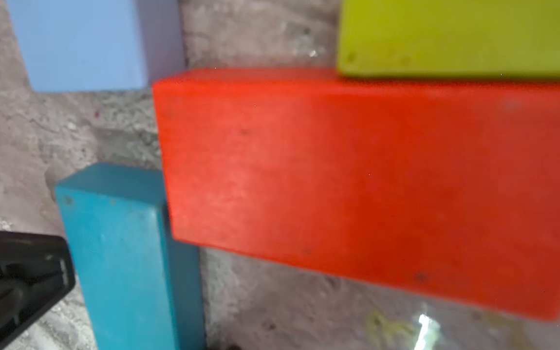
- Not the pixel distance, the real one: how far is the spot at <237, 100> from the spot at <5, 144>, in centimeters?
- About 9 cm apart.
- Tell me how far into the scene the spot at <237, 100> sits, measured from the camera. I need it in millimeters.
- Around 49 mm.
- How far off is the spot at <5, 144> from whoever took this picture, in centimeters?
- It's 9 cm away.
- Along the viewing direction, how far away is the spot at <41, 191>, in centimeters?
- Roughly 9 cm.
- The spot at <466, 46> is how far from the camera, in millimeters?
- Approximately 41 mm.
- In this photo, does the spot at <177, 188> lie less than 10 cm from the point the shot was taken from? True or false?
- true
